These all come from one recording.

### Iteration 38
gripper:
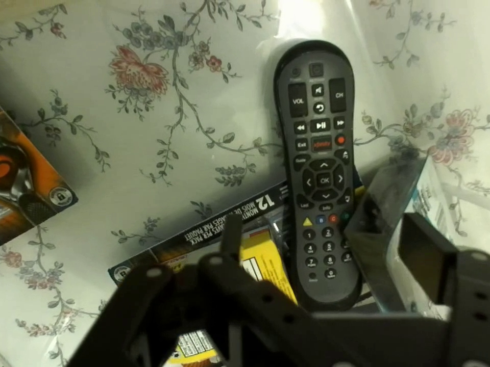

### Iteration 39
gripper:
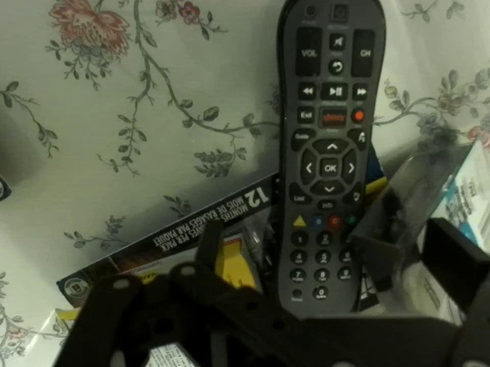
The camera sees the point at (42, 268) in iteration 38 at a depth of 302 mm.
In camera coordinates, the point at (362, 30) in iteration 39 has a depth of 172 mm.
